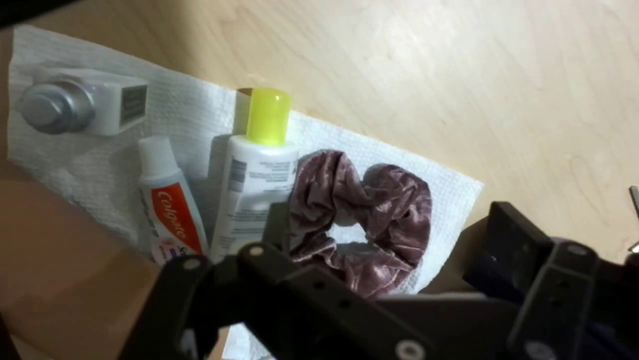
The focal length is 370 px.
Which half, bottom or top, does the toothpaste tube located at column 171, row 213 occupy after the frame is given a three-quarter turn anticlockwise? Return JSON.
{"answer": "top"}
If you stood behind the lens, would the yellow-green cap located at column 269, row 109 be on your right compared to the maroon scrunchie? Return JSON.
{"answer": "no"}
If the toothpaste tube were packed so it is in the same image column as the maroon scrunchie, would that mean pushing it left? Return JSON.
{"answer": "no"}
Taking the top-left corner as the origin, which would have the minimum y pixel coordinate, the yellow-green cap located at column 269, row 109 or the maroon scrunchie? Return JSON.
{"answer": "the yellow-green cap"}
